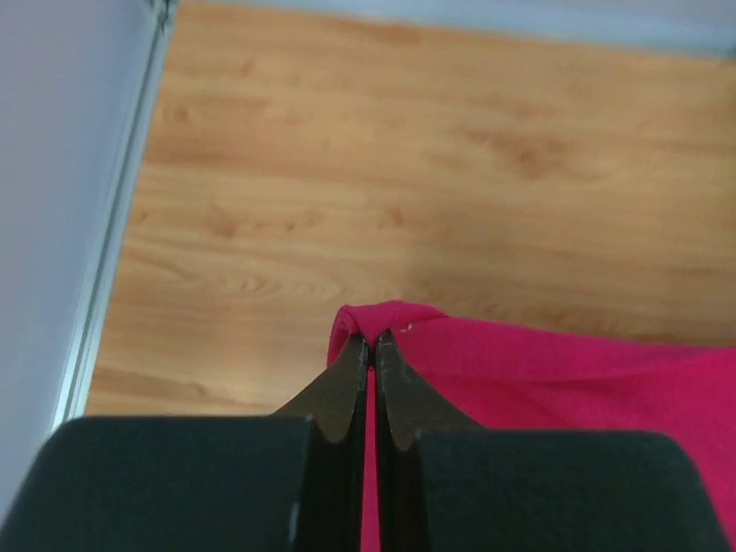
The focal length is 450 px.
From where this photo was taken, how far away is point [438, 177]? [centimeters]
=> 49.2 cm
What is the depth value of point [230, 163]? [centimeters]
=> 49.6 cm
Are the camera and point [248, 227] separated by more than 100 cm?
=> no
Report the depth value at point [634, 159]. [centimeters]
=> 49.6 cm
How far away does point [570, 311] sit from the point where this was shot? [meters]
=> 0.465 m
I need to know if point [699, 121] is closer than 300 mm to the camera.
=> no
